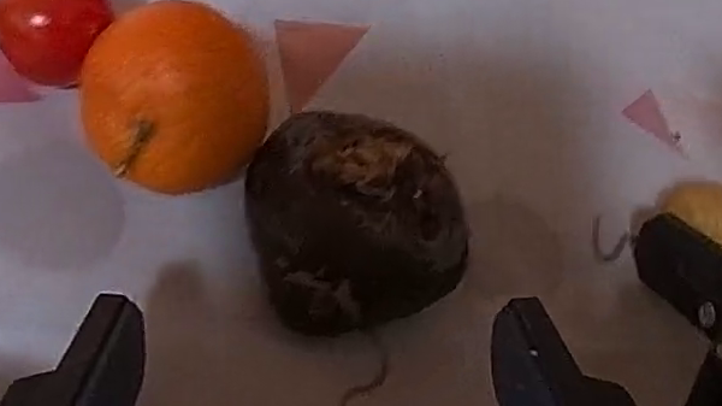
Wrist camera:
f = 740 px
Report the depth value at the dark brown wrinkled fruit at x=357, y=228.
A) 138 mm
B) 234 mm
A)
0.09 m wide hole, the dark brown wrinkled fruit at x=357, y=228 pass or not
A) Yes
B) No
A)
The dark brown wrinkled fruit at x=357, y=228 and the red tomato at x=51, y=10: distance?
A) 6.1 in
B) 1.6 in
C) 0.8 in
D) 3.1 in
D)
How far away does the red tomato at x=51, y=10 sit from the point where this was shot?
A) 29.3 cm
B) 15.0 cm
B)
